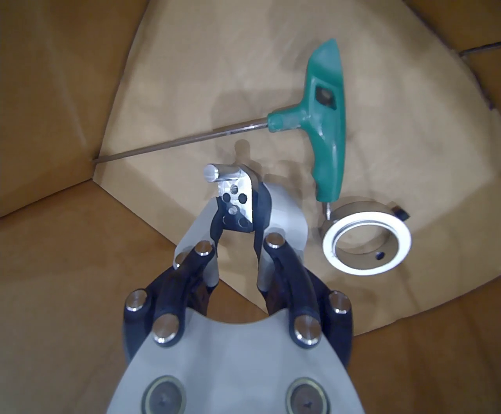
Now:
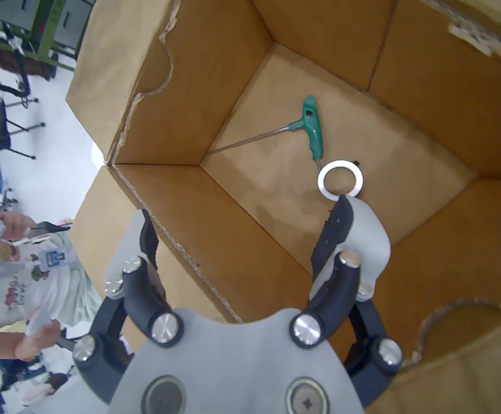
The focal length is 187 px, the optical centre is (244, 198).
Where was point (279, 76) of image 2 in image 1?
out of view
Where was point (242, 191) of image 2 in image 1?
[180, 231]
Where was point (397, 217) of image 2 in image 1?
[436, 289]
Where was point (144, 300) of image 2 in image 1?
on the gripper
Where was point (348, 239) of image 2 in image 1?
moved
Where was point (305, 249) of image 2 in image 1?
hidden
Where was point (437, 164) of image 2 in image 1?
out of view
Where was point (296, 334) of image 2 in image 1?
on the gripper
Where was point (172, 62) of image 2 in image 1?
out of view
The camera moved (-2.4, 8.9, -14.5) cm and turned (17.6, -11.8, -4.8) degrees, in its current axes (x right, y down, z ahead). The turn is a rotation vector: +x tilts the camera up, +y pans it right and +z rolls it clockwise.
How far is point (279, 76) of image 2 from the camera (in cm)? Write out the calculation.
In image 1: out of view, so can't triangulate
Depth by eye ≈ 25.3 cm
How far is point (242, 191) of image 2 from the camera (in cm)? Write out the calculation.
In image 1: (180, 231)
Lens distortion: small
Without the rotation = (180, 231) rotated by (-17.6, 11.8, 4.8) degrees = (212, 288)
Shift in y = 288 - 191 = 97 px
Pixels from centre = 288 - 198 = 90 px
Depth = (focal length × move down - pixels from centre × move ahead) / shift = (187 × 8.9 - 90 × (-14.5)) / 97 = (1664.3 - (-1305)) / 97 = 2969.3 / 97 = 30.6 cm
